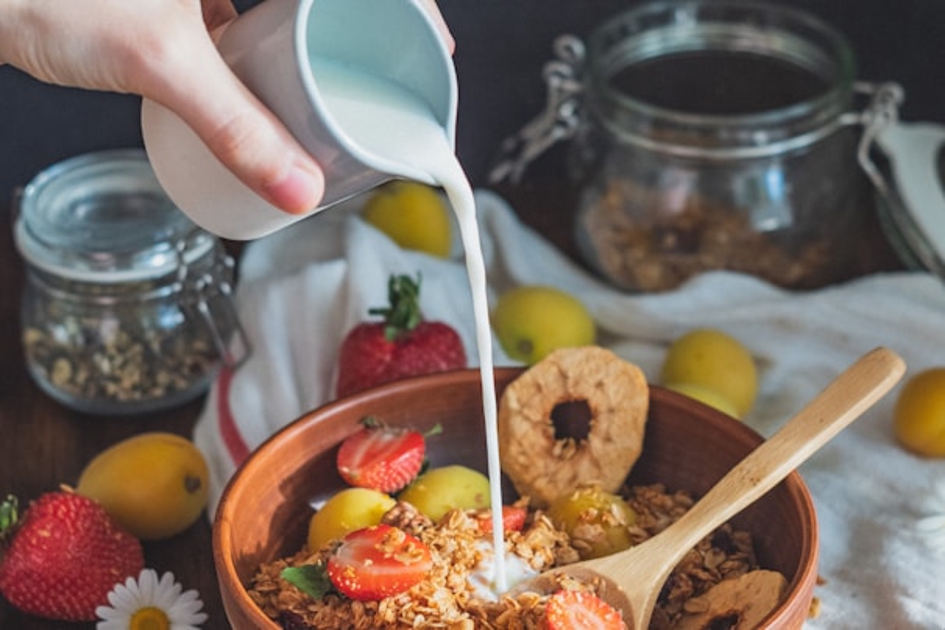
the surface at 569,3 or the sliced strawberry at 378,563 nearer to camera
the sliced strawberry at 378,563

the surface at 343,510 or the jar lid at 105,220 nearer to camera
the surface at 343,510

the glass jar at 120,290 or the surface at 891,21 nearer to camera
the glass jar at 120,290

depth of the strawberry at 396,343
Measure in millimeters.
778 millimeters

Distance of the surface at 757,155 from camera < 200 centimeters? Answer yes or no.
yes

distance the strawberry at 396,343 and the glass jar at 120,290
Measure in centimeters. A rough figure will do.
11 centimeters

